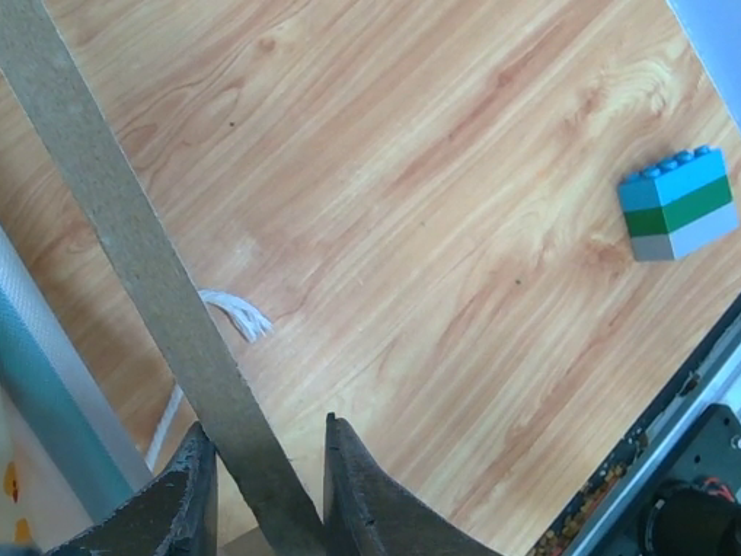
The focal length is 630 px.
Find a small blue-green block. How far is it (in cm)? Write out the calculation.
Position in the image: (667, 181)
Edges: (620, 202), (722, 155)
Size in pixels = √((722 - 620)² + (202 - 155)²) = 112 px
Real size ≈ 7.3 cm
Distance from the camera = focal length × real size / size in pixels = 630 × 7.3 / 112 = 41.1 cm
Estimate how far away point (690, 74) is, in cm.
45.5
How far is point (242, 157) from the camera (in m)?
0.357
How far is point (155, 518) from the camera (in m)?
0.085
